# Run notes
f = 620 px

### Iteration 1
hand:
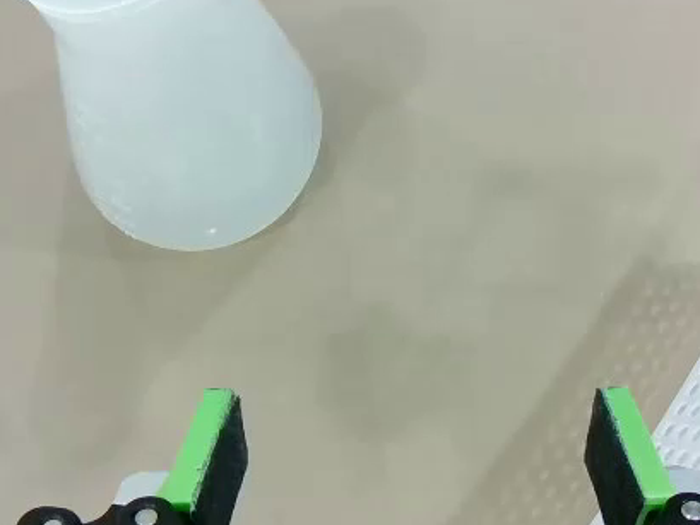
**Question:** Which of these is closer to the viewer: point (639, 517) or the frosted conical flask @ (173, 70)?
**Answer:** point (639, 517)


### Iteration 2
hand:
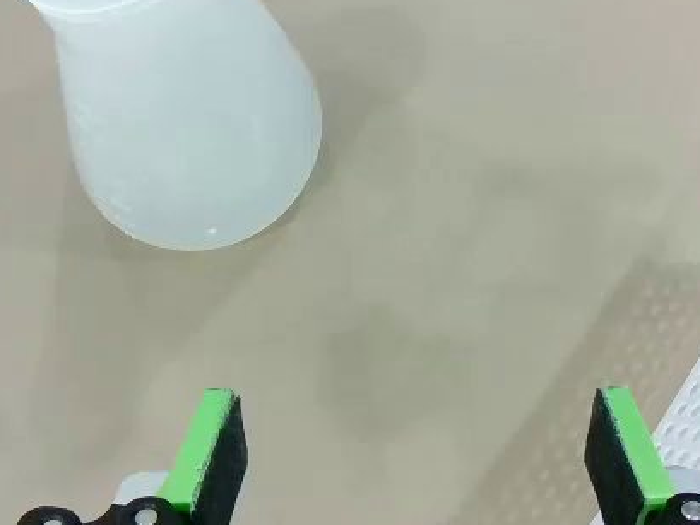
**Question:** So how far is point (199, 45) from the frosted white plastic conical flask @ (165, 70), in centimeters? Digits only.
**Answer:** 1.0


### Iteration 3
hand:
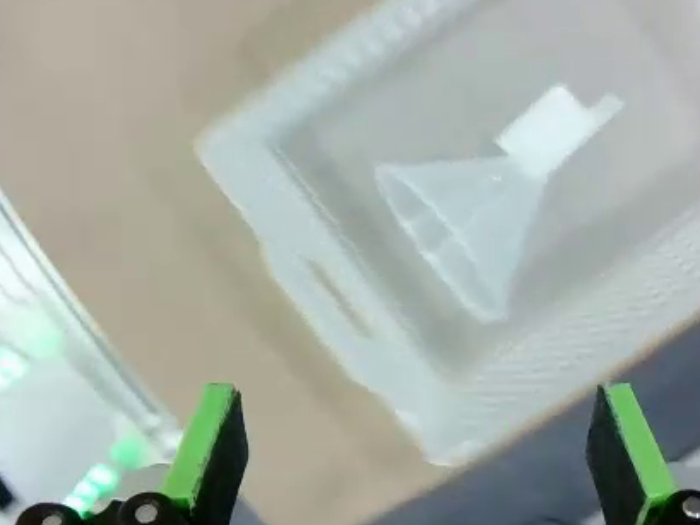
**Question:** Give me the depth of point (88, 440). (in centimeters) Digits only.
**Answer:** 53.0

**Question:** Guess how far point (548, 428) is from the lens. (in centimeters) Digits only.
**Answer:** 136.6

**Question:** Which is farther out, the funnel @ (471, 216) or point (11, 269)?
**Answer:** point (11, 269)


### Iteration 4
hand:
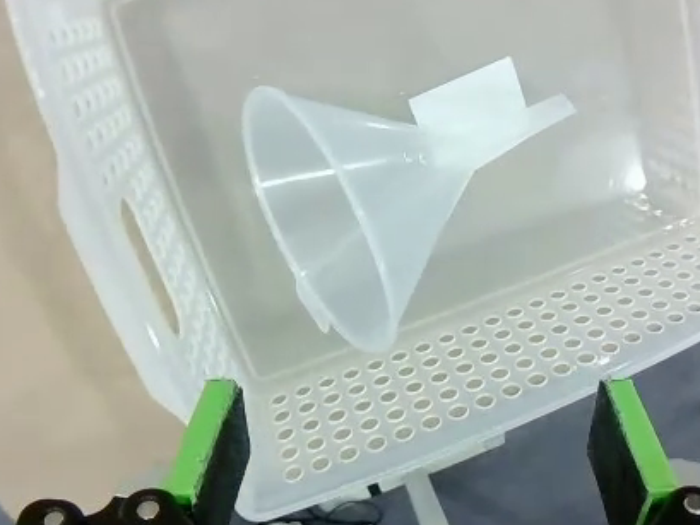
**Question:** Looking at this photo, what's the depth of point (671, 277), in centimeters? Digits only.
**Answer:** 27.8

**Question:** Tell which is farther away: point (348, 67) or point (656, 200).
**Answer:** point (656, 200)

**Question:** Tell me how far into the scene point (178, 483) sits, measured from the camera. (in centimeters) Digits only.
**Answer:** 10.7


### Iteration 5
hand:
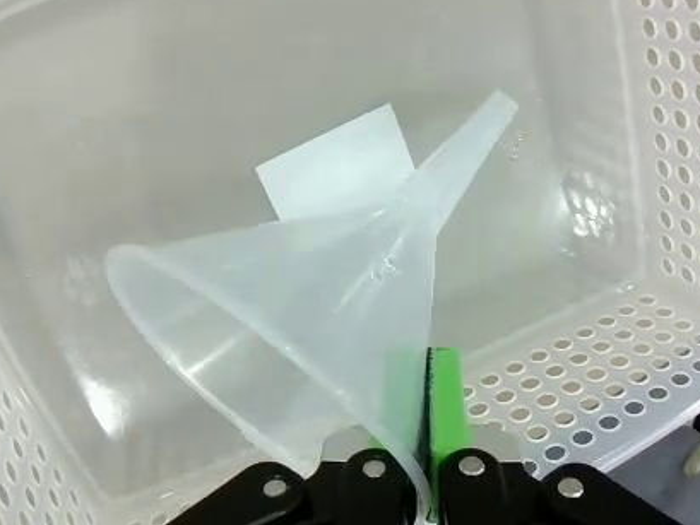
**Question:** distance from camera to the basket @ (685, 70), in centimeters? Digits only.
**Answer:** 19.8


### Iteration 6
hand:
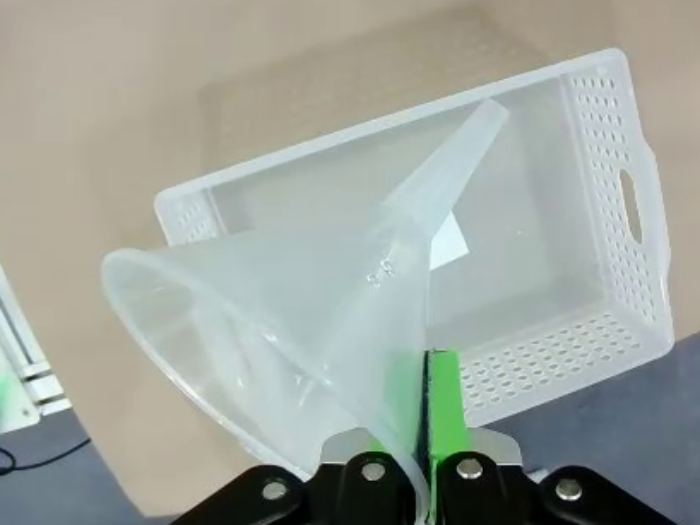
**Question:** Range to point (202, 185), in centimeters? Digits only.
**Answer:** 34.6

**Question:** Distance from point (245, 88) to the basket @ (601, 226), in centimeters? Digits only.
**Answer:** 27.2

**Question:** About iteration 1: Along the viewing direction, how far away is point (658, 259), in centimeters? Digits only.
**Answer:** 27.7

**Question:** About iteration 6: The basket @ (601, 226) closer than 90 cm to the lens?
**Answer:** Yes.

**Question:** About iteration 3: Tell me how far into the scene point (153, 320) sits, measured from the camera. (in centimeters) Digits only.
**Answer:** 39.5

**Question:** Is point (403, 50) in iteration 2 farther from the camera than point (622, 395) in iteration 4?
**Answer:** Yes.

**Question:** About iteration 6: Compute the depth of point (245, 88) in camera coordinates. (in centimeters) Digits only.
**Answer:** 39.6

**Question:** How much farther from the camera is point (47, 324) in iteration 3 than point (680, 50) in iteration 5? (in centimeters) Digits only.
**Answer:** 36.0

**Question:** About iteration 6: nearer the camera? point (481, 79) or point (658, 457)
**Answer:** point (481, 79)

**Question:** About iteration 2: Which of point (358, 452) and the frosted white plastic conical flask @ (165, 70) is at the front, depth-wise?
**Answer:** frosted white plastic conical flask @ (165, 70)

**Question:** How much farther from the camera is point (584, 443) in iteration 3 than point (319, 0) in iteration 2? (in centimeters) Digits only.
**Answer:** 109.6

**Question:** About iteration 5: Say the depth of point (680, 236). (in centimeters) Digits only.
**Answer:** 23.5

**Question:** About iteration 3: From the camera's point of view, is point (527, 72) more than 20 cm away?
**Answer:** Yes.

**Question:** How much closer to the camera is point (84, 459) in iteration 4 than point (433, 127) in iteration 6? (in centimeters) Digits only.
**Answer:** 11.6

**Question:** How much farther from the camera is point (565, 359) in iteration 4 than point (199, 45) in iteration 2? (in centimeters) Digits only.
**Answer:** 12.4

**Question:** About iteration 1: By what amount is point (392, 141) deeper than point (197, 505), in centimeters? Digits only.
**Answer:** 16.5

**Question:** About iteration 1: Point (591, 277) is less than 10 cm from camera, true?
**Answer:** No.

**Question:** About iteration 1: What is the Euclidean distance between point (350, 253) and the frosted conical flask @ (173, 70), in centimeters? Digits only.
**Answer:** 14.1

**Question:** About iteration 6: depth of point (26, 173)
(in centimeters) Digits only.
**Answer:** 40.3

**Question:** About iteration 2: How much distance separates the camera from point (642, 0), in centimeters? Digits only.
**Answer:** 29.0

